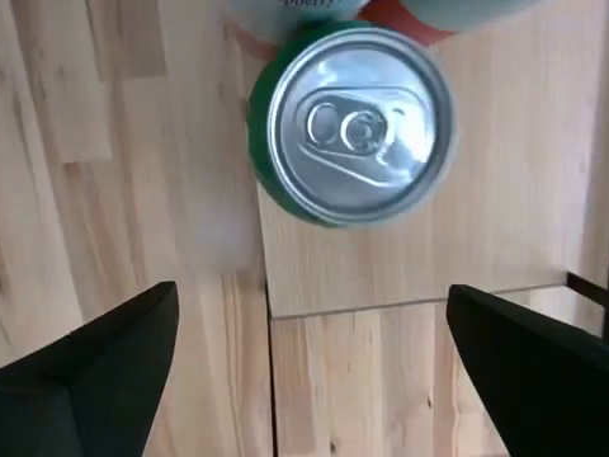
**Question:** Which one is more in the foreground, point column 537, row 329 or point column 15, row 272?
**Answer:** point column 537, row 329

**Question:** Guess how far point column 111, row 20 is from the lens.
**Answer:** about 24.8 centimetres

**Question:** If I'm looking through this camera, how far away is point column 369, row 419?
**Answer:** about 34.5 centimetres

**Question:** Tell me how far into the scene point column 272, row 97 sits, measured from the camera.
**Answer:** about 11.1 centimetres

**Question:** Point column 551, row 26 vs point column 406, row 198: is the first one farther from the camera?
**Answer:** yes

